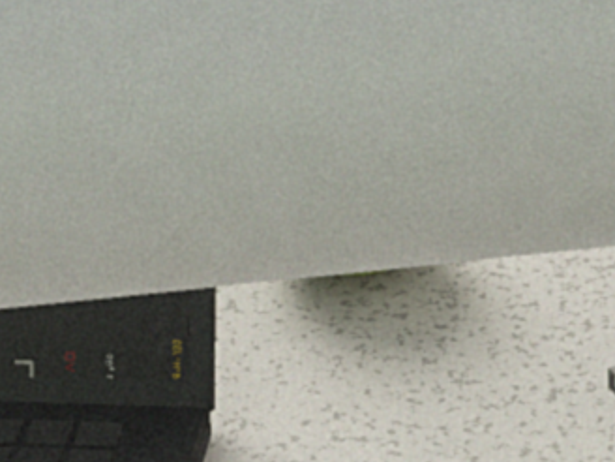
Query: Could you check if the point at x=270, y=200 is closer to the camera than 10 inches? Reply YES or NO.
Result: NO.
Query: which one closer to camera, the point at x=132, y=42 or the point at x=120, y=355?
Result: point at x=132, y=42
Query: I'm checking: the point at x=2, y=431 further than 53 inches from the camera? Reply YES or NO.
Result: NO.
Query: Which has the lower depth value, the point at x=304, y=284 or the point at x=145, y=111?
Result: point at x=145, y=111
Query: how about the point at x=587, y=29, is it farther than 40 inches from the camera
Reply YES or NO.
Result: NO.
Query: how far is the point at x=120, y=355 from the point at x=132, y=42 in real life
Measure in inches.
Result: 18.6
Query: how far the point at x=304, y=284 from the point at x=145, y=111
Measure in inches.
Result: 22.4
